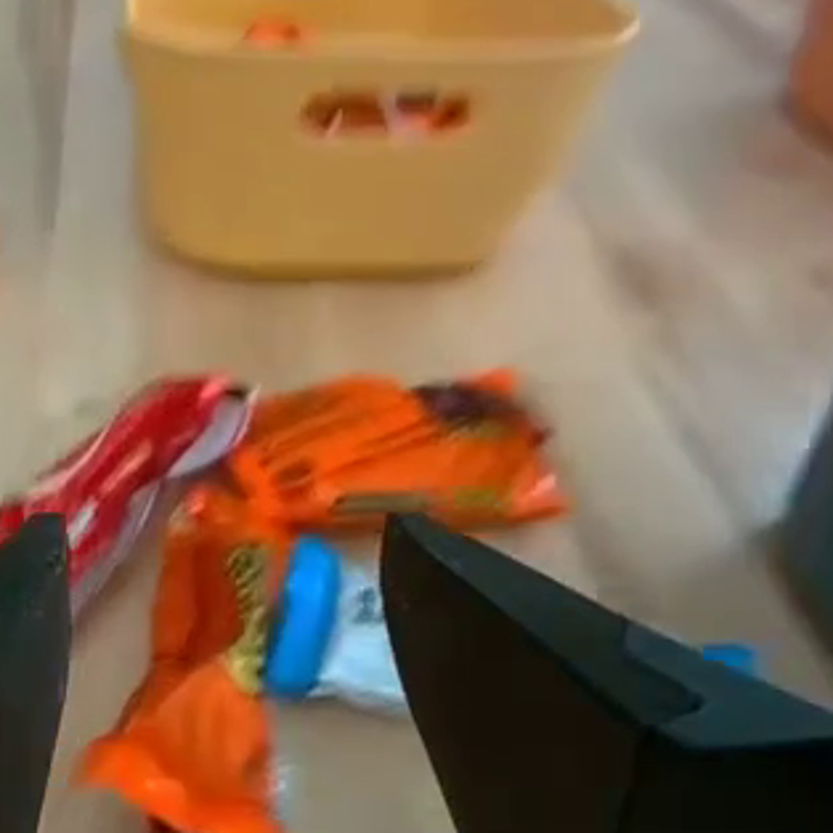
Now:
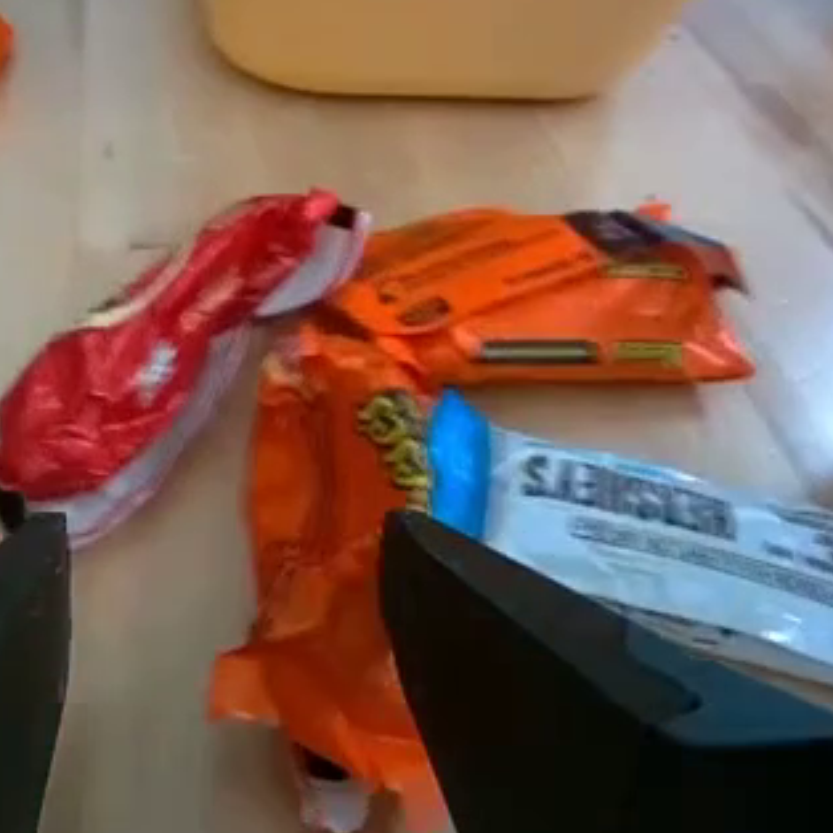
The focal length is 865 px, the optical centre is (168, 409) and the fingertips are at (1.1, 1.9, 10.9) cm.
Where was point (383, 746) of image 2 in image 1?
[208, 808]
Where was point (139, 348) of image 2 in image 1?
[69, 506]
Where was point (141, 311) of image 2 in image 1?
[71, 477]
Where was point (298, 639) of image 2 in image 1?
[161, 727]
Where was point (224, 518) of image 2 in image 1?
[135, 636]
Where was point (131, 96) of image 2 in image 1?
[86, 279]
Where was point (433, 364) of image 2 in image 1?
[299, 514]
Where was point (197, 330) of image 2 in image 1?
[116, 489]
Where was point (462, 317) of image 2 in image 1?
[325, 475]
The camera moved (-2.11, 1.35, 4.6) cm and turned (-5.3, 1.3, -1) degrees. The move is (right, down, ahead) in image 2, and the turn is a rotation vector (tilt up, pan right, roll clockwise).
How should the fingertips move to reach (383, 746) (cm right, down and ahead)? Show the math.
Match in image 1: (208, 808)
Lens distortion: small
Without the rotation = (208, 808) rotated by (5.3, -1.3, 1) degrees = (181, 715)
Shift in x = 181 - 383 = -202 px
Pixels from centre = 181 - 168 = 13 px
Depth = (focal length * move right - pixels from centre * move ahead) / shift = (865 * (-2.11) - 13 * 4.6) / (-202) = (-1825.15 - 59.8) / (-202) = -1884.95 / (-202) = 9.3 cm
Right of the camera = (x - centre x) * depth / focal length = (383 - 168) * 9.3 / 865 = 2.3 cm
Down from the camera = (y - centre y) * depth / focal length = (746 - 409) * 9.3 / 865 = 3.6 cm
From the fingertips = (right, down, depth) - fingertips = (2.3, 3.6, 9.3) - (1.1, 1.9, 10.9) = (1.2, 1.7, -1.6) cm
Would closing now pinch that exact spot? maybe
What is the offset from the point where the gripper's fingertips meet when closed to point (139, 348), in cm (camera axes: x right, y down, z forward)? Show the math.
Match in image 1: (69, 506)
Lens distortion: small
Without the rotation = (69, 506) rotated by (5.3, -1.3, 1) degrees = (49, 424)
Shift in x = 49 - 139 = -90 px
Pixels from centre = 49 - 168 = -119 px
Depth = (focal length * move right - pixels from centre * move ahead) / shift = (865 * (-2.11) - (-119) * 4.6) / (-90) = (-1825.15 - (-547.4)) / (-90) = -1277.75 / (-90) = 14.2 cm
Right of the camera = (x - centre x) * depth / focal length = (139 - 168) * 14.2 / 865 = -0.5 cm
Down from the camera = (y - centre y) * depth / focal length = (348 - 409) * 14.2 / 865 = -1.0 cm
From the fingertips = (right, down, depth) - fingertips = (-0.5, -1.0, 14.2) - (1.1, 1.9, 10.9) = (-1.6, -2.9, 3.3) cm
Would closing now pinch that exact spot? no
